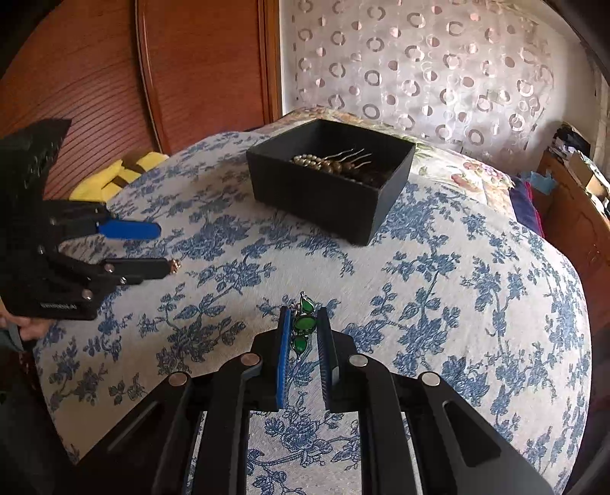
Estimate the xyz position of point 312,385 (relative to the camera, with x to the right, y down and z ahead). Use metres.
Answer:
(0.005, 0.074, 0.122)

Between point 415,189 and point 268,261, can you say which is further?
point 415,189

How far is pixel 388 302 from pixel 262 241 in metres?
0.113

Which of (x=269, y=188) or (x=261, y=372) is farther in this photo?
(x=269, y=188)

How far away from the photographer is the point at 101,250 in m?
0.197

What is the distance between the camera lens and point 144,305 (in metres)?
0.155

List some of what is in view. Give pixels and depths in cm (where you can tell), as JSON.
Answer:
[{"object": "green-stoned jewel", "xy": [303, 324], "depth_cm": 11.9}, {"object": "wooden headboard", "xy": [153, 76]}]

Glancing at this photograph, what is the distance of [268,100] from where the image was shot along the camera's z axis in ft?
3.810

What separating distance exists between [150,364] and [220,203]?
0.175 meters

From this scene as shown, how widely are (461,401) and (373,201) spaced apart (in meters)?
0.134

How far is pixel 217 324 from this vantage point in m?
0.147

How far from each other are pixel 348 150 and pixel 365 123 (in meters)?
1.180

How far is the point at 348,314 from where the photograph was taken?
0.152m

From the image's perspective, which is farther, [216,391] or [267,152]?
[267,152]

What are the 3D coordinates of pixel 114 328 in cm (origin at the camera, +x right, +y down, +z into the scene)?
(-15.4, 5.9, 13.9)

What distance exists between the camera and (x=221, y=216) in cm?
22.2

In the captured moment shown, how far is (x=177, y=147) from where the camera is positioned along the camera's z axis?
811 mm

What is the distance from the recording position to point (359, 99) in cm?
167.3
